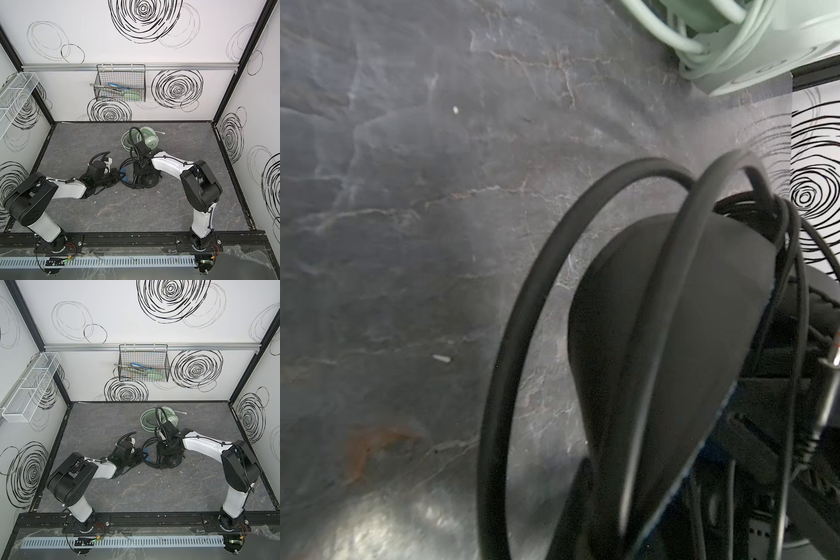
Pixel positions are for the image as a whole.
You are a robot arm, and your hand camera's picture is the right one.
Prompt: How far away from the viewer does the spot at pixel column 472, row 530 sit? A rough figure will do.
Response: 12 cm

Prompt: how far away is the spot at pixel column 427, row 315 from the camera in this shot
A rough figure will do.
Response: 11 cm

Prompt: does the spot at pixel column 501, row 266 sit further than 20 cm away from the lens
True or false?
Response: false

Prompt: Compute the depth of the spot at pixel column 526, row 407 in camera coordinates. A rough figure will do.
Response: 14 cm

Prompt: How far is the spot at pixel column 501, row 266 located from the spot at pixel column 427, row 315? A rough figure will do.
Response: 3 cm

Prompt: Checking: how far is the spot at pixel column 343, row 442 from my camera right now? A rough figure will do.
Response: 9 cm

